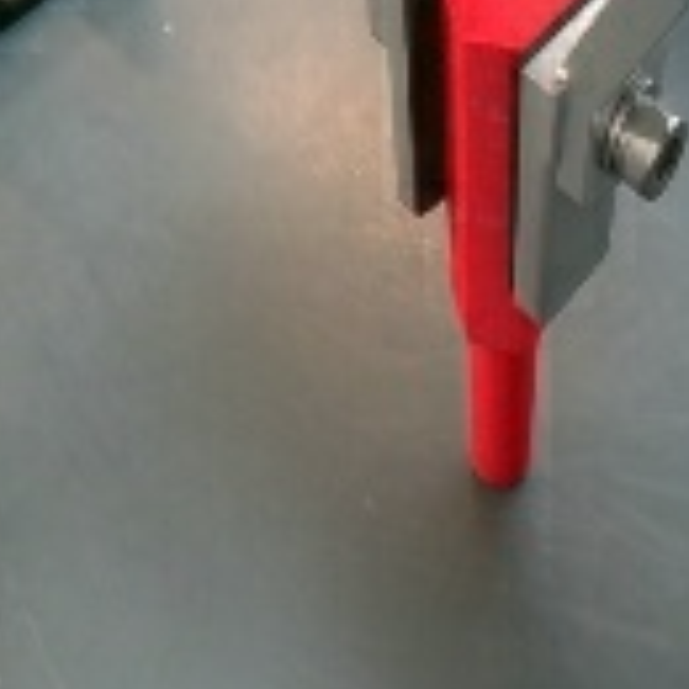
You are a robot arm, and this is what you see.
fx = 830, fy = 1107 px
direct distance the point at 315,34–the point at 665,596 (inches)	6.9
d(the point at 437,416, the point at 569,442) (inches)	1.3
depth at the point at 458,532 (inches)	7.6
